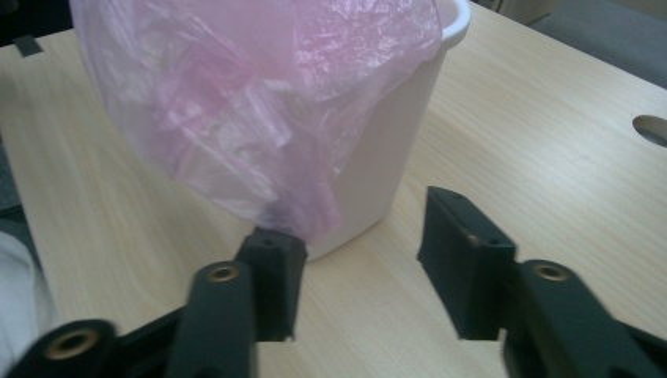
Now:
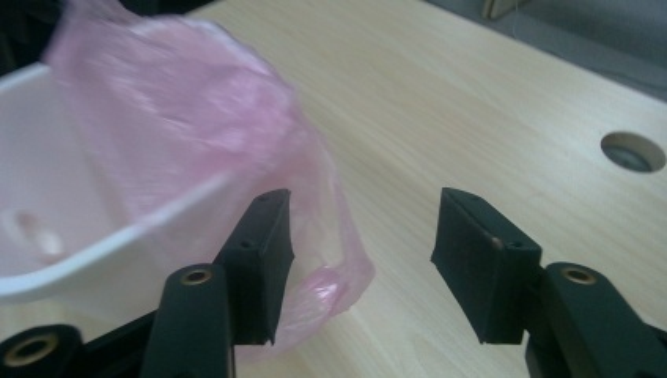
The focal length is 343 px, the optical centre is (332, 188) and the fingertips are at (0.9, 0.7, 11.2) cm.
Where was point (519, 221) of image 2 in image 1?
[569, 176]
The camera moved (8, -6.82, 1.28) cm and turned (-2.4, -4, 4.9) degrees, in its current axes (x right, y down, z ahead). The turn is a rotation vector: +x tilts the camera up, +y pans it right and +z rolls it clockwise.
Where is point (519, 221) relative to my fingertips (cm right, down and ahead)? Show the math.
Match in image 1: (569, 176)
Lens distortion: small
Without the rotation = (569, 176) rotated by (2.4, 4, -4.9) degrees = (605, 138)
Shift in x = 605 - 519 = 86 px
Pixels from centre = 605 - 332 = 273 px
Depth = (focal length × move right - pixels from centre × move ahead) / shift = (343 × 8 - 273 × 1.28) / 86 = (2744 - 349.44) / 86 = 2394.56 / 86 = 27.8 cm
Right of the camera = (x - centre x) × depth / focal length = (519 - 332) × 27.8 / 343 = 15.2 cm
Down from the camera = (y - centre y) × depth / focal length = (221 - 188) × 27.8 / 343 = 2.7 cm
Offset = (right, down, depth) - fingertips = (15.2, 2.7, 27.8) - (0.9, 0.7, 11.2) = (14.3, 2.0, 16.6) cm
Between the fingers? no
